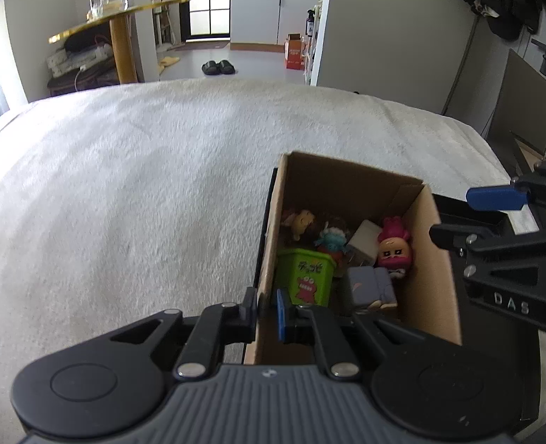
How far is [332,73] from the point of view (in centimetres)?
140.8

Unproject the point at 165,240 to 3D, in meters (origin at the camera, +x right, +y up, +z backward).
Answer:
(-0.127, -0.021, -0.289)

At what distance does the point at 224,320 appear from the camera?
0.317 feet

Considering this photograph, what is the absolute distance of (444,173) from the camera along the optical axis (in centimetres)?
43.9

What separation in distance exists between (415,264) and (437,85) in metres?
1.72

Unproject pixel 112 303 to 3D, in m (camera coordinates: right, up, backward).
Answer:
(-0.175, -0.087, -0.236)

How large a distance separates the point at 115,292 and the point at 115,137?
34.6 cm

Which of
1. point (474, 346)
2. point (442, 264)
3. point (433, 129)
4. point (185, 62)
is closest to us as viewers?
point (442, 264)

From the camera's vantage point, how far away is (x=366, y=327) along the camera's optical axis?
8.3 cm

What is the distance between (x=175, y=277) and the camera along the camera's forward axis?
26.1cm

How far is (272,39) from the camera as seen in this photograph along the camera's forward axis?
7.233ft

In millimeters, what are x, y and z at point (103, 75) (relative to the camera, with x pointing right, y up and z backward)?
(-879, 779, -996)

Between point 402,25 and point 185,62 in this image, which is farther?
point 185,62

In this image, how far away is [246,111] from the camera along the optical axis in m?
0.51

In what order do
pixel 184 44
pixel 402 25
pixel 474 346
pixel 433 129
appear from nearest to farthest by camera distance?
pixel 474 346, pixel 433 129, pixel 402 25, pixel 184 44

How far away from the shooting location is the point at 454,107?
1321 mm

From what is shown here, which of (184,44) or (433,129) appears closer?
(433,129)

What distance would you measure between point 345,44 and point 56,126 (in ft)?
4.87

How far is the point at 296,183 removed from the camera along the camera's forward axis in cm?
26.7

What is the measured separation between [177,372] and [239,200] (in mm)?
292

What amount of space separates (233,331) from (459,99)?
6.234ft

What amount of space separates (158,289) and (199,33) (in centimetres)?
340.2

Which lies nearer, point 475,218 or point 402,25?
point 475,218
